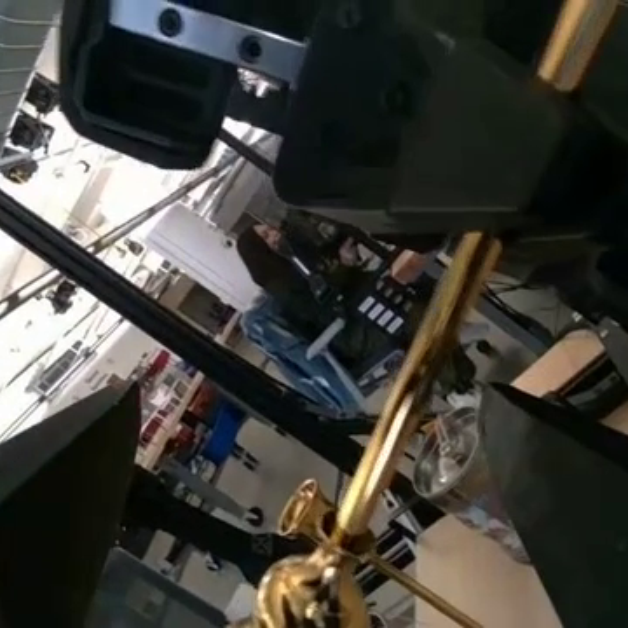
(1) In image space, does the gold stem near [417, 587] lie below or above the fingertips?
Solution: below
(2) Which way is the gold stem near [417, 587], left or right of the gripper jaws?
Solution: right
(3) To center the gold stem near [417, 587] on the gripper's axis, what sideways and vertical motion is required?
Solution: 3 in right / 7 in down
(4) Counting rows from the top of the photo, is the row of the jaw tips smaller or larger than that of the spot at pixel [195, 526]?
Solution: smaller
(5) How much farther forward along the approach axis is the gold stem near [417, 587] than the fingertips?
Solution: ~5 in
